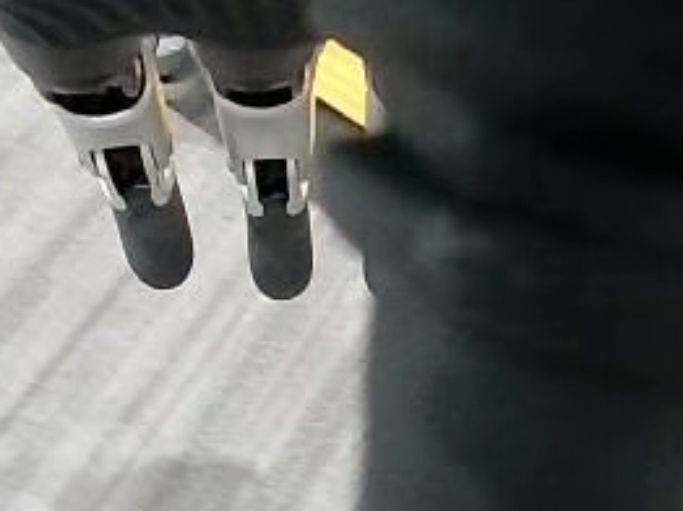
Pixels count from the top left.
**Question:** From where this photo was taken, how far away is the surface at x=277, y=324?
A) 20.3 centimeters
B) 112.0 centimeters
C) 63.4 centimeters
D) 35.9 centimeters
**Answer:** C

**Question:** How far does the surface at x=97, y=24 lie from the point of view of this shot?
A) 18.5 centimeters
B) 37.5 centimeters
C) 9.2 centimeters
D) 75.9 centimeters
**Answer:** C

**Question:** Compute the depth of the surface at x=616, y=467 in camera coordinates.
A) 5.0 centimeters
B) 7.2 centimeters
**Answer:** B

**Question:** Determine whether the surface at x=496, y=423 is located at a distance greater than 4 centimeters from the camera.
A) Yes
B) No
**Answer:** A

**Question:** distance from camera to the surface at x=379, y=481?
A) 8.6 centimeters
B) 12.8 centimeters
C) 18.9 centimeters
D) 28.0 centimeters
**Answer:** A

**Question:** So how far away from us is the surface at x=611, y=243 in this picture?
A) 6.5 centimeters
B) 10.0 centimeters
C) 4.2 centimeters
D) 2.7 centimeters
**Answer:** A

